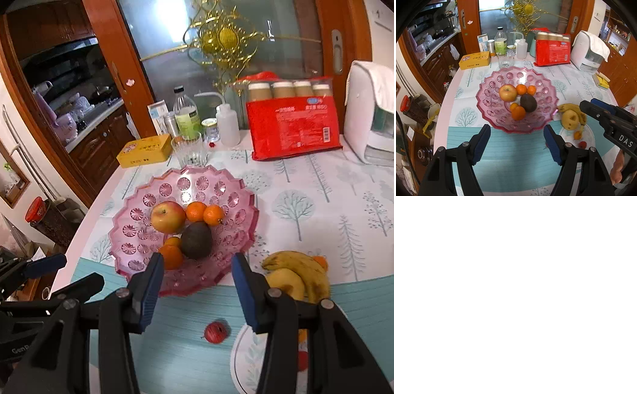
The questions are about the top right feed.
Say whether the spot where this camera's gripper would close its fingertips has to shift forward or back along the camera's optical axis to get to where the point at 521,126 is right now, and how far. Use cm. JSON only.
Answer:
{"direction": "forward", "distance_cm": 12.7}

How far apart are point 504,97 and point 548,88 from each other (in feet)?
0.55

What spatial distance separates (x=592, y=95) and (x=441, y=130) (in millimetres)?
787

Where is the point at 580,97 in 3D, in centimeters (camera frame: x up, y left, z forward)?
(2.7, -33.3, 39.6)

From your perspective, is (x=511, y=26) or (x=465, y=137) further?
(x=511, y=26)

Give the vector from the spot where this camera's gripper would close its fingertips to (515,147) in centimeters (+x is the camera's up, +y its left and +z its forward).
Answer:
(-10.9, 0.1, 13.6)

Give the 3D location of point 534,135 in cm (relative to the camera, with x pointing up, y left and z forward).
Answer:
(-11.2, -6.2, 29.1)

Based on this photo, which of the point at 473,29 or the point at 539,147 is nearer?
the point at 539,147

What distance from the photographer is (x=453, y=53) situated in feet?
3.92

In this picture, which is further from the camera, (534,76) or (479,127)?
(534,76)

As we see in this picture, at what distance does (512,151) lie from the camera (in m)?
0.26

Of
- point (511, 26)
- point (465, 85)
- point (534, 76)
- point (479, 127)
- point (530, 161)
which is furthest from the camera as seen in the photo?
point (511, 26)

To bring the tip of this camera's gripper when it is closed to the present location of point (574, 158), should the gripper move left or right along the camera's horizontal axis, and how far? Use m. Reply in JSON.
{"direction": "right", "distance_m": 0.049}

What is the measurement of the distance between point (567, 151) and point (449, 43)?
191.8cm

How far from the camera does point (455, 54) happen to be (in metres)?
1.22

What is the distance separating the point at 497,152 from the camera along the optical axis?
0.26m

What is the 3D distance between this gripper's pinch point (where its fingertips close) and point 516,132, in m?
0.11

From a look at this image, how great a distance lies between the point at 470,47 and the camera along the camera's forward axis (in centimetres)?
52.4

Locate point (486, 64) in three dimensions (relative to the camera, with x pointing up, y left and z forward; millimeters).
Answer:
(211, 168, 474)

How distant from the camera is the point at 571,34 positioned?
46.3 centimetres

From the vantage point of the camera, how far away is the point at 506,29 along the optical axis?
0.47 m

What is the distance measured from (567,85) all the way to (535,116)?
0.908 feet

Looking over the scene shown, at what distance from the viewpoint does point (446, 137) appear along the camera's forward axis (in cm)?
25.8

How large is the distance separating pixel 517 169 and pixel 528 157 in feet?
0.18

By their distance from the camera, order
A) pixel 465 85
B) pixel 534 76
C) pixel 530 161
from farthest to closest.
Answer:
1. pixel 465 85
2. pixel 534 76
3. pixel 530 161

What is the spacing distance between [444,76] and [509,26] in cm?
129.1

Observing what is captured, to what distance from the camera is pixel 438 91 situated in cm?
98.3
